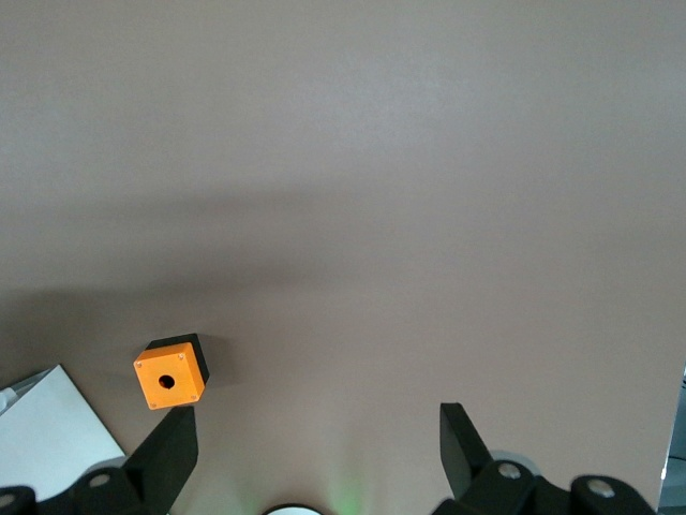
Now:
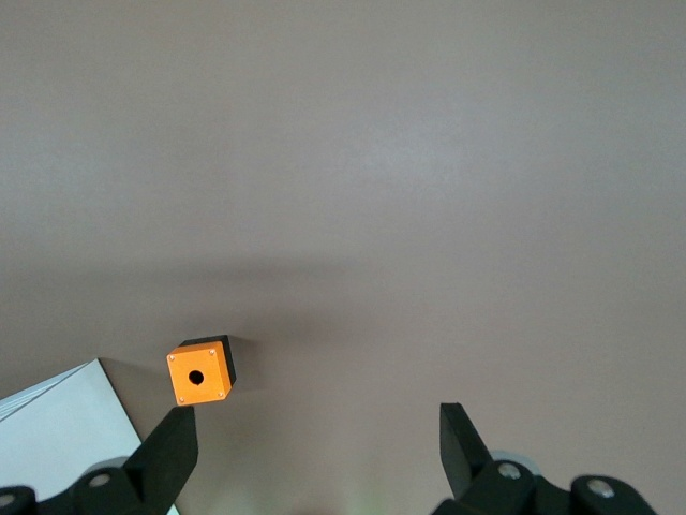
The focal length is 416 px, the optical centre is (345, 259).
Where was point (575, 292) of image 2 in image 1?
[548, 275]
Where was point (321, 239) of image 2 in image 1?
[289, 232]
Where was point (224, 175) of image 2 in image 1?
[179, 167]
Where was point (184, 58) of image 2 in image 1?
[122, 33]
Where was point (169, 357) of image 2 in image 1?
[136, 364]
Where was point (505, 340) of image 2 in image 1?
[479, 325]
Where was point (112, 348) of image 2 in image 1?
[73, 353]
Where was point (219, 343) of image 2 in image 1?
[188, 345]
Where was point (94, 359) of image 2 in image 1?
[57, 366]
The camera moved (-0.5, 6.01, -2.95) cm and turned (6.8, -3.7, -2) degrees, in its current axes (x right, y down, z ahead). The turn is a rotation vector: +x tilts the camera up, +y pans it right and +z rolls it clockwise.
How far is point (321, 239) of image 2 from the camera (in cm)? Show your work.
Match in image 1: (289, 232)
Lens distortion: small
Without the rotation = (289, 232) rotated by (-6.8, 3.7, 2) degrees = (316, 280)
Parallax in y = 280 − 239 = 41 px
Pixels from centre = 280 − 259 = 21 px
Depth = (focal length × move down − pixels from centre × move ahead) / parallax = (416 × 6.01 − 21 × (-2.95)) / 41 = (2500.16 − (-61.95)) / 41 = 2562.11 / 41 = 62.5 cm
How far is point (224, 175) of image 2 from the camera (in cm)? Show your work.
Match in image 1: (179, 167)
Lens distortion: small
Without the rotation = (179, 167) rotated by (-6.8, 3.7, 2) degrees = (215, 214)
Parallax in y = 214 − 175 = 39 px
Pixels from centre = 214 − 259 = -45 px
Depth = (focal length × move down − pixels from centre × move ahead) / parallax = (416 × 6.01 − (-45) × (-2.95)) / 39 = (2500.16 − 132.75) / 39 = 2367.41 / 39 = 60.7 cm
